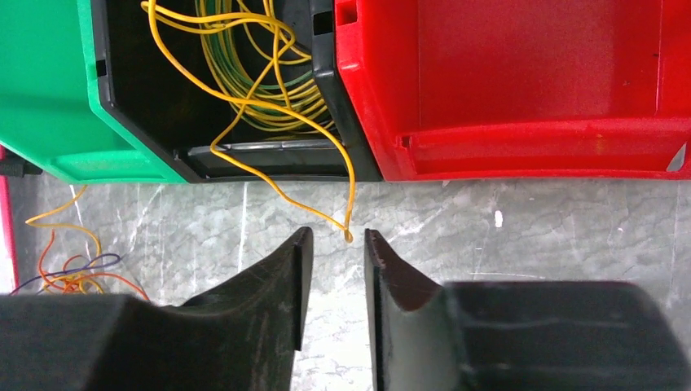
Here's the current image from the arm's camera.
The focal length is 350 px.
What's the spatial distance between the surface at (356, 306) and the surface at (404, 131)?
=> 11.4 centimeters
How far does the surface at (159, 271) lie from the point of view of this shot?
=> 27.6 centimeters
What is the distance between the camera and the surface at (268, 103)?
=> 18.5 centimeters
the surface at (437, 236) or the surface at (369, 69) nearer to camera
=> the surface at (369, 69)
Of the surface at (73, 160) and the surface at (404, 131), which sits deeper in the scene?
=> the surface at (73, 160)
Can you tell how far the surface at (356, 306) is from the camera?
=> 21.0 centimeters
